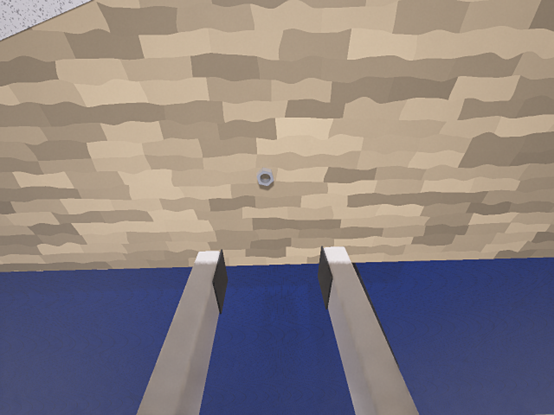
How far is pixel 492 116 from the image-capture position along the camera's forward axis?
0.551ft

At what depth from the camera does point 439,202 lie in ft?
0.691

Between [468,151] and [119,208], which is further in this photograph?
[119,208]

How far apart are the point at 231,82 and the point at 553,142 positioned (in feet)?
0.850

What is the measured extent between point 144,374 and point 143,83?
9.361 ft

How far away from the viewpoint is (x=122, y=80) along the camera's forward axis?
0.488ft

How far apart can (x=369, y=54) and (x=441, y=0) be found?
45mm

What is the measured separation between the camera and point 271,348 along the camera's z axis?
191.7 centimetres

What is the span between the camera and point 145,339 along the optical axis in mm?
1771

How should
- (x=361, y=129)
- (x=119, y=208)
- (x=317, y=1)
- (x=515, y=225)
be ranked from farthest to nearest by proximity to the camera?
1. (x=515, y=225)
2. (x=119, y=208)
3. (x=361, y=129)
4. (x=317, y=1)

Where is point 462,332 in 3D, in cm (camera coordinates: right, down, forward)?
(154.6, 104.1, 185.4)

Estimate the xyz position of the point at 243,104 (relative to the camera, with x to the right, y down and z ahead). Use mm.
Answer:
(-24, -74, 159)

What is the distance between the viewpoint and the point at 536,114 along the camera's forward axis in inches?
6.63

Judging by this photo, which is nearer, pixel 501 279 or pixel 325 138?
pixel 325 138

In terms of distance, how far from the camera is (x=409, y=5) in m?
0.132

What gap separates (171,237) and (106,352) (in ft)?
7.951

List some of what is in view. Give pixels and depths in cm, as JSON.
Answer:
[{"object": "nut", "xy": [263, 181], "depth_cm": 18.9}]

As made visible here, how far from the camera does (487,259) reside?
136.7 cm
